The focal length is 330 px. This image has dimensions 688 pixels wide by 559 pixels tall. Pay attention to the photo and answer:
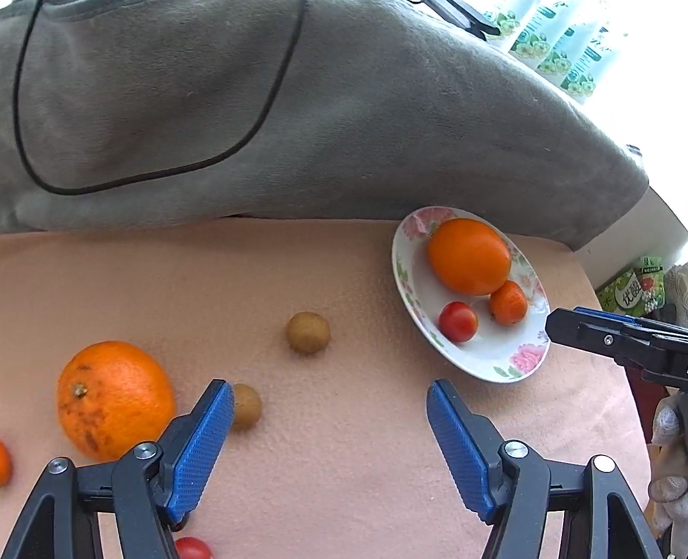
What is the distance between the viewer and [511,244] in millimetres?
317

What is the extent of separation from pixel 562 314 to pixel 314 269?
0.179 metres

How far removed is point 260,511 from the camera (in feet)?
0.501

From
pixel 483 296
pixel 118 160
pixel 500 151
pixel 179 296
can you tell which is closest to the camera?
pixel 118 160

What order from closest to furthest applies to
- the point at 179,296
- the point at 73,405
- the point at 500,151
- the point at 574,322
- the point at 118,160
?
the point at 73,405, the point at 574,322, the point at 118,160, the point at 179,296, the point at 500,151

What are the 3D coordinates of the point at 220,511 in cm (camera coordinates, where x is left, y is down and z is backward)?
(7.1, 13.4, -14.5)

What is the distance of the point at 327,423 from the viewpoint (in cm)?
19.6

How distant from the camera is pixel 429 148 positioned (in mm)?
215

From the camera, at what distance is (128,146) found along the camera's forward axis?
0.161 meters

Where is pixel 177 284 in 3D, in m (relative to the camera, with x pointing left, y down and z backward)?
(0.118, 0.003, -0.212)

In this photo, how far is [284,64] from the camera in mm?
139

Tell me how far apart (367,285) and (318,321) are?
0.068m

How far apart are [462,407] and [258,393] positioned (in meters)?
0.140

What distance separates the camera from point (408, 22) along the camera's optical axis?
0.471 ft

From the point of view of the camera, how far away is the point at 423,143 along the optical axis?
207 millimetres

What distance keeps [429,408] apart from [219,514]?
0.141 m

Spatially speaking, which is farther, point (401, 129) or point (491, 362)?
point (491, 362)

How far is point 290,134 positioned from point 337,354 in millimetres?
149

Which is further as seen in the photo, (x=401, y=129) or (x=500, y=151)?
(x=500, y=151)

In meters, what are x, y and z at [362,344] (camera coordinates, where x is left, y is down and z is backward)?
(-0.014, 0.047, -0.236)

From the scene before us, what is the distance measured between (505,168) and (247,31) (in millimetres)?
233

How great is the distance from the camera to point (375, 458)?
192 mm

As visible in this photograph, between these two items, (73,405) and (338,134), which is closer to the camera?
(73,405)
